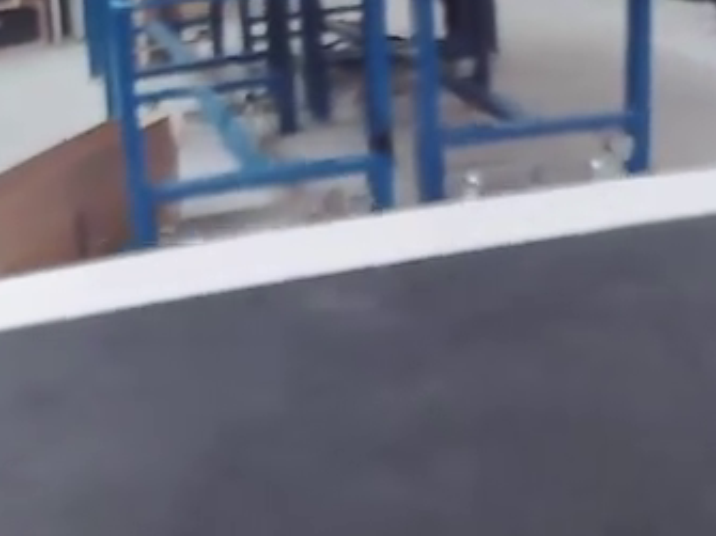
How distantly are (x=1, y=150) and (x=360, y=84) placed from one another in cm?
160.1

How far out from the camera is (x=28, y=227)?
3006 mm

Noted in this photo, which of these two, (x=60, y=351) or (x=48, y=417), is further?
(x=60, y=351)

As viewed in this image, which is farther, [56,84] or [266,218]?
[56,84]

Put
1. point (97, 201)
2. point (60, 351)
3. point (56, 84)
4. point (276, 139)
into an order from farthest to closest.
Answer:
point (56, 84) → point (276, 139) → point (97, 201) → point (60, 351)

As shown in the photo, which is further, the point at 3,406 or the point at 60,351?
the point at 60,351

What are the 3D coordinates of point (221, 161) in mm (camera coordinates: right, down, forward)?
(-456, -359, 3898)

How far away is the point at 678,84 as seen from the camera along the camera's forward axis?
5321mm

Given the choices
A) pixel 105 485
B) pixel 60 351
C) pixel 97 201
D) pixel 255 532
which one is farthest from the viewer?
pixel 97 201

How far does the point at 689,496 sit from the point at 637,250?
39.4cm

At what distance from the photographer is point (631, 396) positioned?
0.738 meters

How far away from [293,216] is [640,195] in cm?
237.5

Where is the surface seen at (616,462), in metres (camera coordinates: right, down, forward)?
(0.149, 0.111, 0.664)

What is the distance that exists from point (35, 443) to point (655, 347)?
428 millimetres

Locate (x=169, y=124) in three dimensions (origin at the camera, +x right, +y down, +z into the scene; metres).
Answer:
(-0.585, -0.449, 3.595)

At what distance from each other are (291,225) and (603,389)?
2709mm

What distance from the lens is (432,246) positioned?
40.46 inches

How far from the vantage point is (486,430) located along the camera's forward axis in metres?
0.712

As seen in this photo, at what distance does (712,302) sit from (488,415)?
0.808 ft

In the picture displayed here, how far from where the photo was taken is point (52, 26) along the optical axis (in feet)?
24.821

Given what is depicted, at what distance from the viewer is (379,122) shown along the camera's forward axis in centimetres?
337.2

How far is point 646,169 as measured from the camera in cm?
372.6

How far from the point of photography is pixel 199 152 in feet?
13.180
